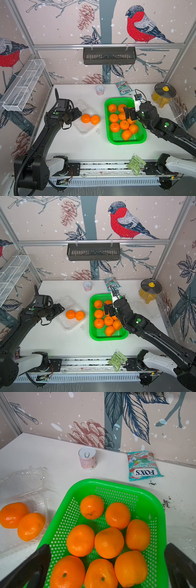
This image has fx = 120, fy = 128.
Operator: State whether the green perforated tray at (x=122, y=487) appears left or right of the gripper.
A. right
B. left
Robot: A
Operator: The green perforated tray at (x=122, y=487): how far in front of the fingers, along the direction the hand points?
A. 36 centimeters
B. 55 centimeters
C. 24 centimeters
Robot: C
